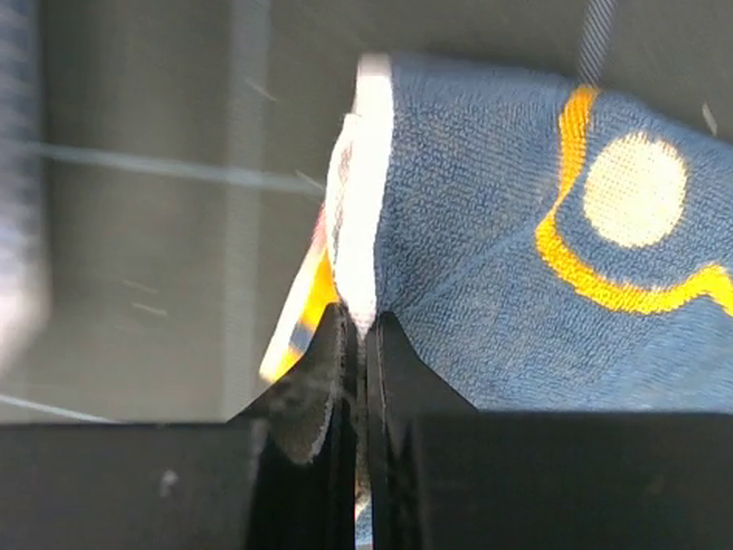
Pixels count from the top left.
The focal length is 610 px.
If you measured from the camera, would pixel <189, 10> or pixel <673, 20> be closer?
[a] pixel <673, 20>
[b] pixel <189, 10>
[a]
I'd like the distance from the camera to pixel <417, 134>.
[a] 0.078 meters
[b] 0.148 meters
[b]
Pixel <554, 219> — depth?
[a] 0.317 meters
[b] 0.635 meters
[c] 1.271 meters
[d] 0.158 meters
[d]
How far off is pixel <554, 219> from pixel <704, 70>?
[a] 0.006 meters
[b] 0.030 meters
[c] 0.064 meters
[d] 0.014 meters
[c]
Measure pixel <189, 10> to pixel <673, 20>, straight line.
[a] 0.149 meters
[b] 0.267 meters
[a]
